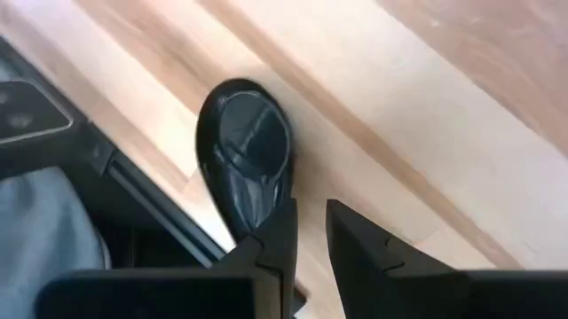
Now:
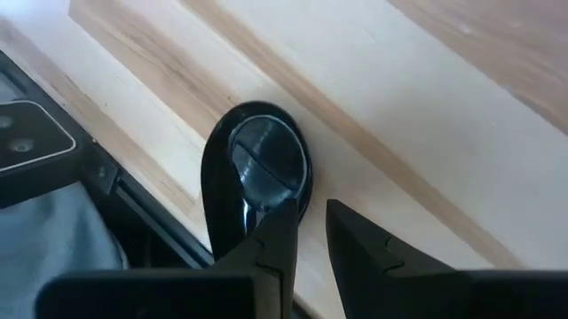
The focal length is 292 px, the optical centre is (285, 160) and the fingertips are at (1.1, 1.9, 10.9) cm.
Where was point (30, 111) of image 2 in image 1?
[26, 89]
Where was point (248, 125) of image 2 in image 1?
[234, 101]
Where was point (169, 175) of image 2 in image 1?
[164, 153]
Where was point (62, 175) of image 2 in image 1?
[58, 153]
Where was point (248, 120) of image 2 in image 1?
[234, 96]
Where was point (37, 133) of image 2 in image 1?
[33, 110]
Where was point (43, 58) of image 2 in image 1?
[41, 40]
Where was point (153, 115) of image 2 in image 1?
[150, 96]
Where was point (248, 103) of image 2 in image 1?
[233, 79]
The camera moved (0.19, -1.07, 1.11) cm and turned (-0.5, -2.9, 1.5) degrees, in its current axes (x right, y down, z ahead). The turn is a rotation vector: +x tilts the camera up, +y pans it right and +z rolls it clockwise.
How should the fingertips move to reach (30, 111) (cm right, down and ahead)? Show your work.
Match in image 1: (26, 89)
Lens distortion: small
Corrected for the turn = (26, 89) rotated by (0.5, 2.9, -1.5) degrees = (49, 96)
Parallax in x = 49 - 30 = 19 px
Pixels from centre = 49 - 285 = -236 px
Depth = (focal length × move right - pixels from centre × move ahead) / parallax = (292 × 0.19 - (-236) × 1.11) / 19 = (55.48 - (-261.96)) / 19 = 317.44 / 19 = 16.7 cm
Right of the camera ≈ -14.8 cm
Down from the camera ≈ -2.9 cm
From the fingertips = (right, down, depth) - fingertips = (-14.8, -2.9, 16.7) - (1.1, 1.9, 10.9) = (-15.9, -4.8, 5.8) cm
Between the fingers? no
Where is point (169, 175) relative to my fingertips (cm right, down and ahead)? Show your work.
Match in image 1: (164, 153)
Lens distortion: small
Corrected for the turn = (164, 153) rotated by (0.5, 2.9, -1.5) degrees = (181, 154)
Parallax in y = 154 - 175 = -21 px
Pixels from centre = 154 - 160 = -6 px
Depth = (focal length × move down - pixels from centre × move ahead) / parallax = (292 × (-1.07) - (-6) × 1.11) / (-21) = (-312.44 - (-6.66)) / (-21) = -305.78 / (-21) = 14.6 cm
Right of the camera = (x - centre x) × depth / focal length = (169 - 285) × 14.6 / 292 = -5.8 cm
Down from the camera = (y - centre y) × depth / focal length = (175 - 160) × 14.6 / 292 = 0.8 cm
From the fingertips = (right, down, depth) - fingertips = (-5.8, 0.8, 14.6) - (1.1, 1.9, 10.9) = (-6.9, -1.1, 3.7) cm
Between the fingers? no
